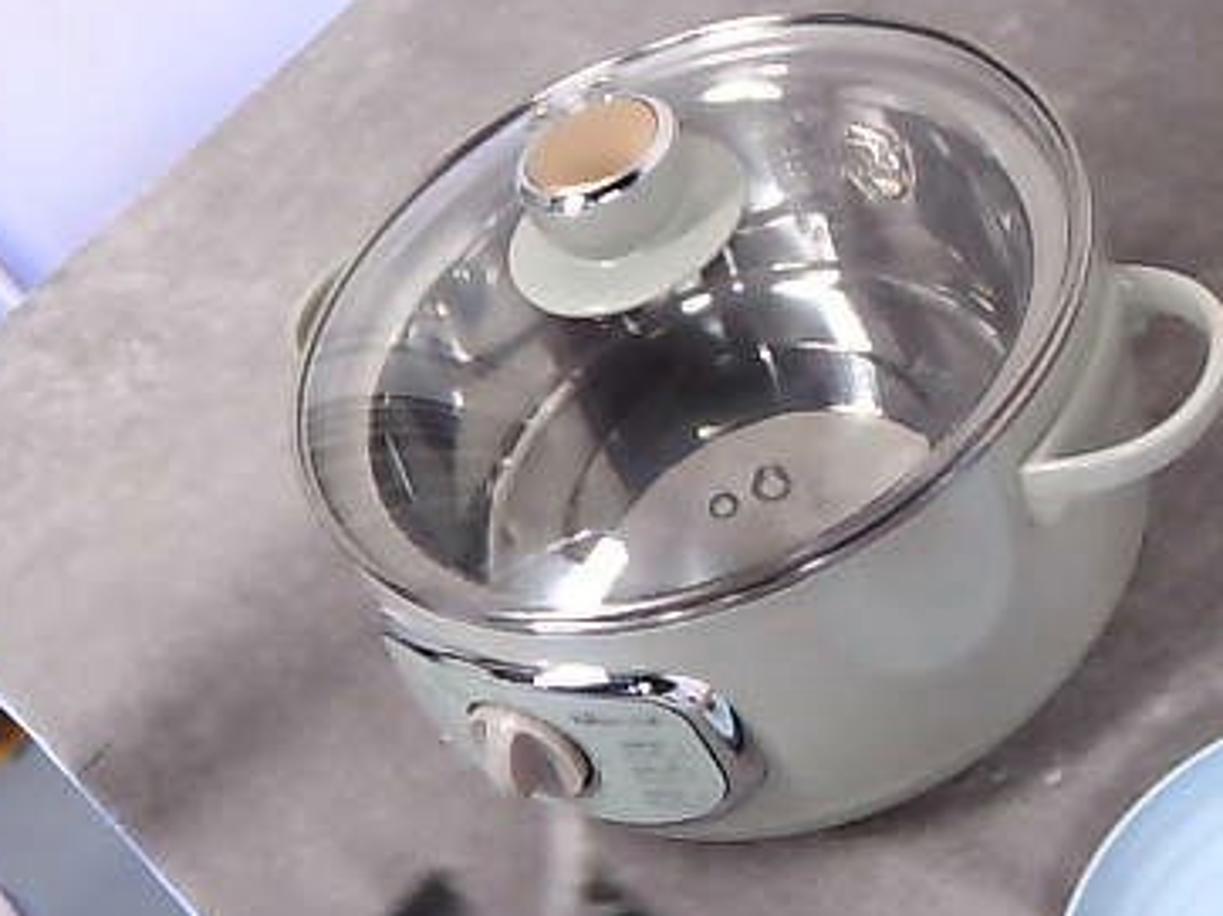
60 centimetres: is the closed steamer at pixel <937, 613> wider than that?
no
